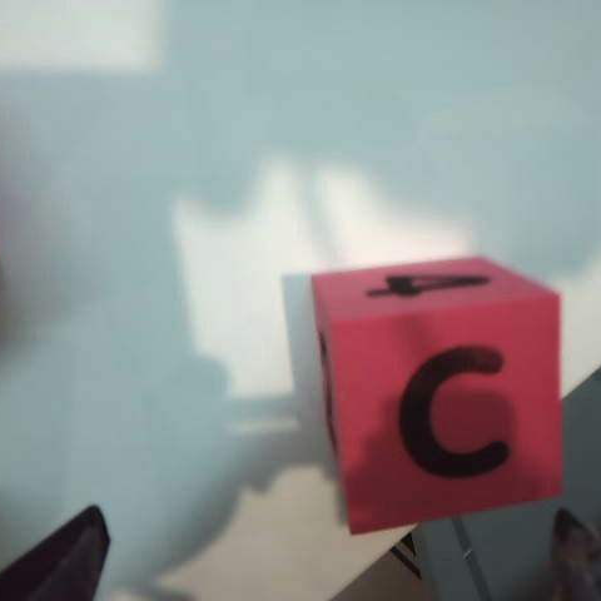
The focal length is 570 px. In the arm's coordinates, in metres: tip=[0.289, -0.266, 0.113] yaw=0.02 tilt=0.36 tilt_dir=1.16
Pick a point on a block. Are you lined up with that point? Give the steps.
Block: pixel (440, 349)
Spot straight below the gripper: (311, 382)
Error right in the picture ~ 0.024 m
Error up in the picture ~ 0.024 m
Picture right, in the arm's axes = (cos(yaw), sin(yaw)) = (cos(0.02), sin(0.02)) = (1.000, 0.020)
Picture up, in the arm's axes = (-sin(yaw), cos(yaw)) = (-0.020, 1.000)
Move = error right * picture right + error up * picture up = 0.024 * (1.000, 0.020) + 0.024 * (-0.020, 1.000) = (0.024, 0.024) m
Goal = tip + move = (0.289, -0.266) + (0.024, 0.024) = (0.313, -0.242) m
Distance to move = sqrt(0.024**2 + 0.024**2) = 0.034 m
Lined up (within 0.02 m)? 0.034 >= 0.02, so no
